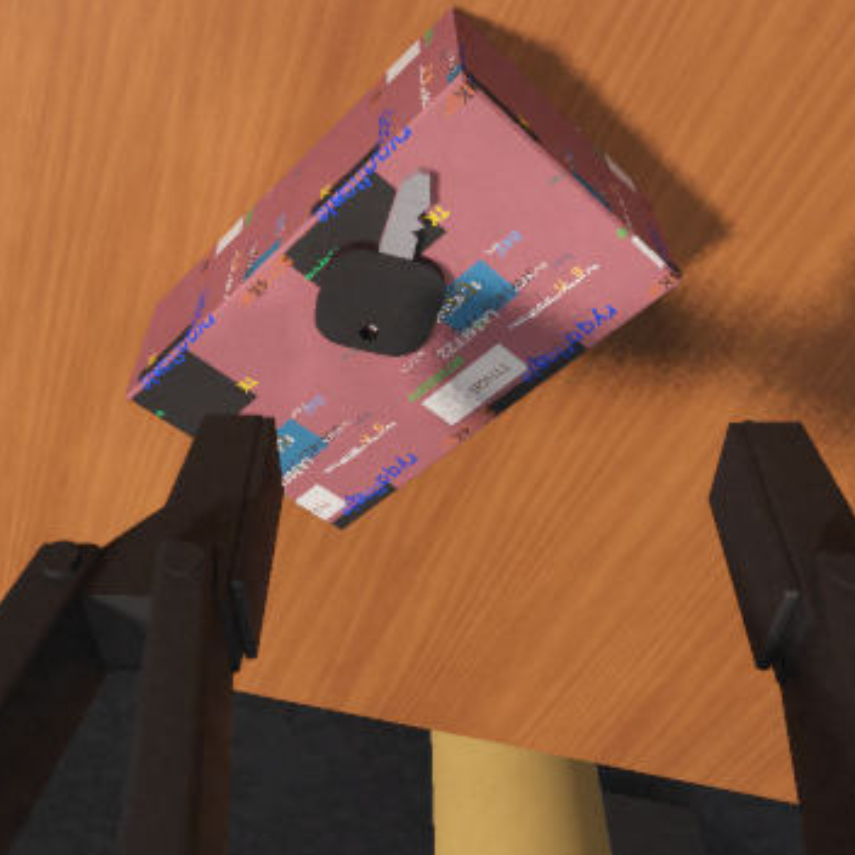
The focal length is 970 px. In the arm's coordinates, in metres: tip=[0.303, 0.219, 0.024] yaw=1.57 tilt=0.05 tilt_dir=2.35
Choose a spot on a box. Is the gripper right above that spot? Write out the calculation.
Box: pixel (499, 248)
Where the gripper would land: (472, 249)
Error right in the picture ≈ 0.005 m
Error up in the picture ≈ 0.000 m
Picture right, in the arm's axes = (cos(yaw), sin(yaw)) = (cos(1.57), sin(1.57)) = (0.001, 1.000)
Picture up, in the arm's axes = (-sin(yaw), cos(yaw)) = (-1.000, 0.001)
Move = error right * picture right + error up * picture up = 0.005 * (0.001, 1.000) + 0.000 * (-1.000, 0.001) = (0.000, 0.005) m
Goal = tip + move = (0.303, 0.219) + (0.000, 0.005) = (0.303, 0.224) m
Length of the move = sqrt(0.000^2 + 0.005^2) = 0.005 m
Lined up (within 0.02 m)? 0.005 < 0.02, so yes
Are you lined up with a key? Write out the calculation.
Key: pixel (384, 282)
Where the gripper would land: (472, 249)
Error right in the picture ≈ -0.017 m
Error up in the picture ≈ -0.005 m
Picture right, in the arm's axes = (cos(yaw), sin(yaw)) = (cos(1.57), sin(1.57)) = (0.001, 1.000)
Picture up, in the arm's axes = (-sin(yaw), cos(yaw)) = (-1.000, 0.001)
Move = error right * picture right + error up * picture up = -0.017 * (0.001, 1.000) + (-0.005) * (-1.000, 0.001) = (0.005, -0.017) m
Goal = tip + move = (0.303, 0.219) + (0.005, -0.017) = (0.308, 0.202) m
Length of the move = sqrt(0.005^2 + (-0.017)^2) = 0.018 m
Lined up (within 0.02 m)? 0.018 < 0.02, so yes
